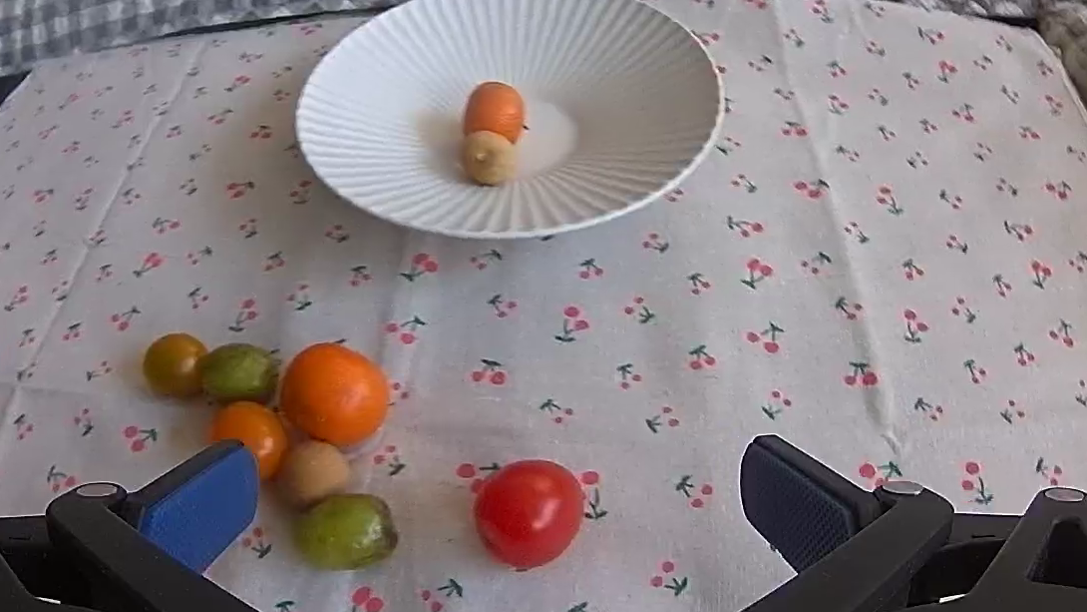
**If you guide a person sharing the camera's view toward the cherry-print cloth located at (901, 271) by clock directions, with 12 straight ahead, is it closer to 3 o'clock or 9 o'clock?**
3 o'clock

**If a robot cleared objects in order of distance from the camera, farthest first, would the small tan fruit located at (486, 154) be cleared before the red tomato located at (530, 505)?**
yes

